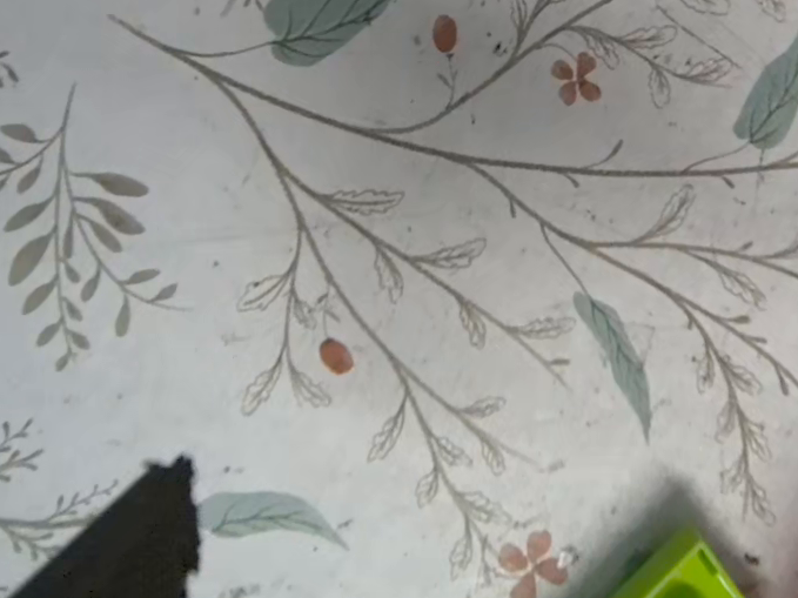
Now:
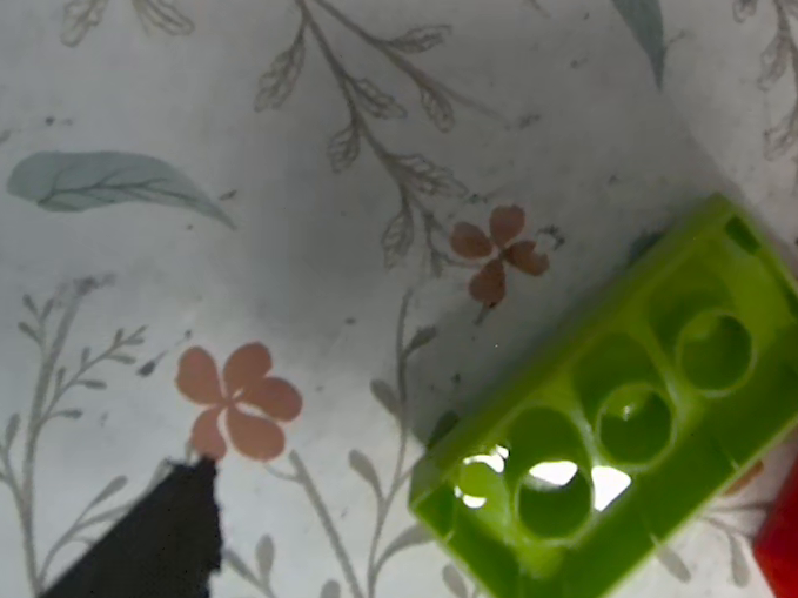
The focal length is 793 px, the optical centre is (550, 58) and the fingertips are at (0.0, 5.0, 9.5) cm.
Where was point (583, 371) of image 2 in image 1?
out of view
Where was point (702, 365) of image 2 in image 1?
out of view
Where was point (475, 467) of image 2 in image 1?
out of view
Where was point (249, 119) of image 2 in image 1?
[363, 467]
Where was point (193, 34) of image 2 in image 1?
[330, 406]
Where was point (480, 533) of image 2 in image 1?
out of view
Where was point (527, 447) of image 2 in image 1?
out of view
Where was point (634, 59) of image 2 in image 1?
[629, 420]
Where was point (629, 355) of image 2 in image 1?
out of view
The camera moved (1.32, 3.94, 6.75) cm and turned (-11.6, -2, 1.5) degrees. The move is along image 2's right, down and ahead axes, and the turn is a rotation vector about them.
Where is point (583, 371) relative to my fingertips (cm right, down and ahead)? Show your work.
In image 1: out of view, so can't triangulate
Depth by eye ≈ 11.9 cm
Right of the camera ≈ 0.5 cm
Down from the camera ≈ 4.4 cm
Offset = (right, down, depth) - fingertips = (0.5, 4.4, 11.9) - (0.0, 5.0, 9.5) = (0.5, -0.6, 2.4) cm
Is that point where the fingertips would close? no
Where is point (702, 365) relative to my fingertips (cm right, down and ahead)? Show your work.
In image 1: out of view, so can't triangulate
Depth by eye ≈ 12.1 cm
Right of the camera ≈ 2.3 cm
Down from the camera ≈ 4.4 cm
Offset = (right, down, depth) - fingertips = (2.3, 4.4, 12.1) - (0.0, 5.0, 9.5) = (2.3, -0.6, 2.6) cm
Is that point where the fingertips would close? no
